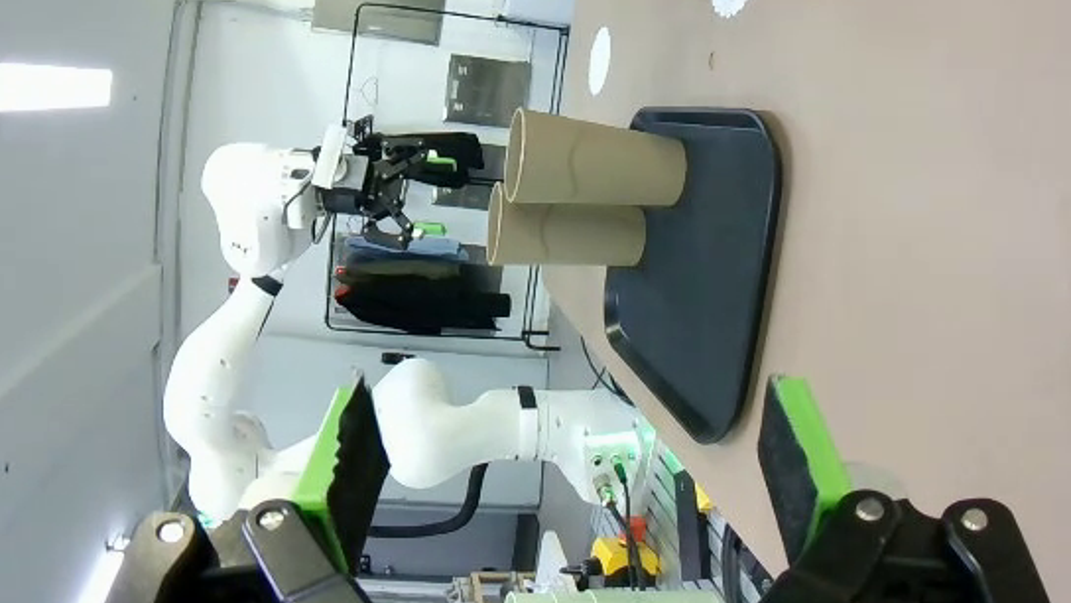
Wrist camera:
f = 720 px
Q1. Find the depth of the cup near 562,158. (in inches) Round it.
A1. 24in

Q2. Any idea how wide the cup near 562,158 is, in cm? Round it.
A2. 7cm

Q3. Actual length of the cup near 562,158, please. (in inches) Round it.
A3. 7in

